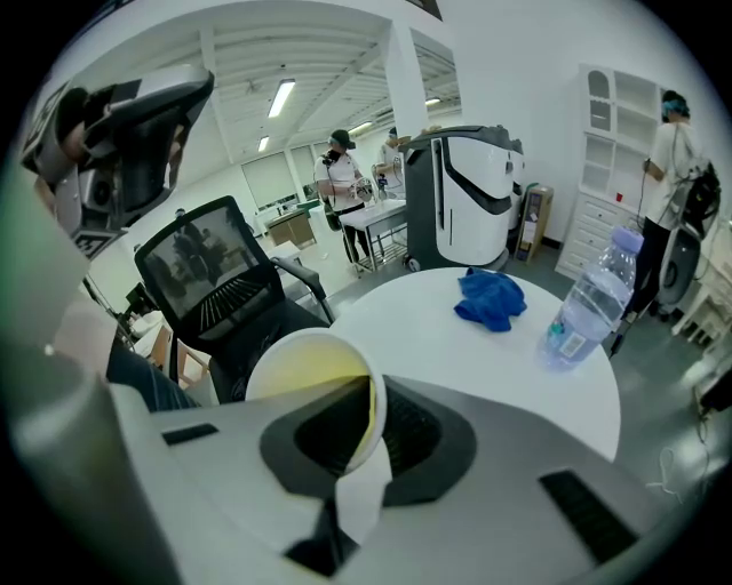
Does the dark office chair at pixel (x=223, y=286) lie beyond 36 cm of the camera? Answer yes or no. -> Yes
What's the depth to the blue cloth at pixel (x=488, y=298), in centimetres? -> 24 cm or so.
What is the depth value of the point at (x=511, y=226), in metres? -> It's roughly 1.26 m from the lens.
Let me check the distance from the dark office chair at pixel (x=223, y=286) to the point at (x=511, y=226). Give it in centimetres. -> About 205 cm, straight-line.
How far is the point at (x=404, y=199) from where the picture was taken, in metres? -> About 1.99 m from the camera.
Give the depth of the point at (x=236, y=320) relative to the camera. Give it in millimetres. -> Roughly 604 mm from the viewpoint.
